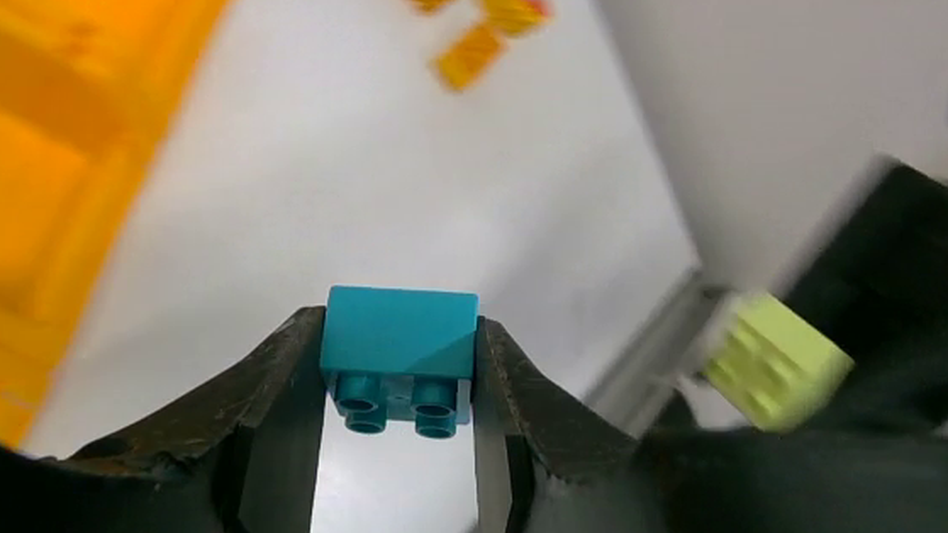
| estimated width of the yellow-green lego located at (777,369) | 4.1 centimeters. |
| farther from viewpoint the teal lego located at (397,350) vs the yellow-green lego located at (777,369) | The yellow-green lego. |
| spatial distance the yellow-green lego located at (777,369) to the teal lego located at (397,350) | 15.5 centimeters. |
